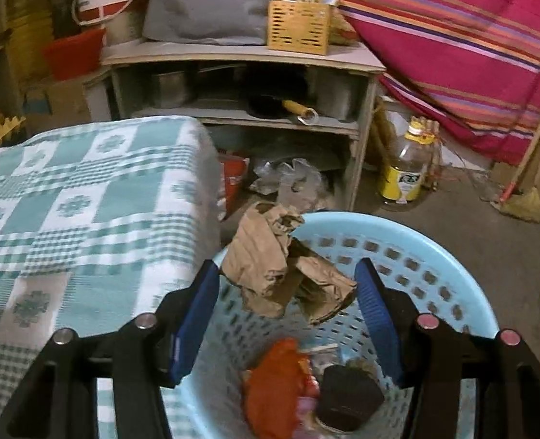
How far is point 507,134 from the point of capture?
1000 millimetres

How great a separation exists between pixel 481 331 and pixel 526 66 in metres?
1.261

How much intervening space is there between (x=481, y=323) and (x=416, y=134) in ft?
2.764

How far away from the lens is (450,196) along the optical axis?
1.128m

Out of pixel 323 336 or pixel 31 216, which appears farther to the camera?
pixel 323 336

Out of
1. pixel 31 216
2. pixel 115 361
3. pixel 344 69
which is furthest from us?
pixel 344 69

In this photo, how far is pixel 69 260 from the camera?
25.4cm

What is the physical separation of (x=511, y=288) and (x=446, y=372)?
107.6cm

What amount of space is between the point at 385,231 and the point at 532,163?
1.350 meters

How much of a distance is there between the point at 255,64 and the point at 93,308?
944 mm

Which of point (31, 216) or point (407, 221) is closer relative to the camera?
point (31, 216)

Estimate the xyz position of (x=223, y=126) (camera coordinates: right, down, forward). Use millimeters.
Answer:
(-165, -321, 996)

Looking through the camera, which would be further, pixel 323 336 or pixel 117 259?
pixel 323 336

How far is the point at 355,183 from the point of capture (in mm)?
837

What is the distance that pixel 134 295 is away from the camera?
0.753 ft

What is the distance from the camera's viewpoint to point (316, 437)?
287 mm

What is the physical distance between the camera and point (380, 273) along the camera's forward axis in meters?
0.301

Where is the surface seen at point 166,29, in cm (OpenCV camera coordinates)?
(-34.8, -60.5, 78.0)

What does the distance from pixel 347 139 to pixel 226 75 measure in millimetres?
489

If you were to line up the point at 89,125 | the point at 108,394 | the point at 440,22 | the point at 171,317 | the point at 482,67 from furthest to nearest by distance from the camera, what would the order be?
the point at 482,67 → the point at 440,22 → the point at 89,125 → the point at 108,394 → the point at 171,317

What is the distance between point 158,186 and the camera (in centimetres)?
33.8

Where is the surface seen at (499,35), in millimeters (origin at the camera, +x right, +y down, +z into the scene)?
(876, -671, 708)

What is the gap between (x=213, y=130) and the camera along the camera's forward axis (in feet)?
3.300
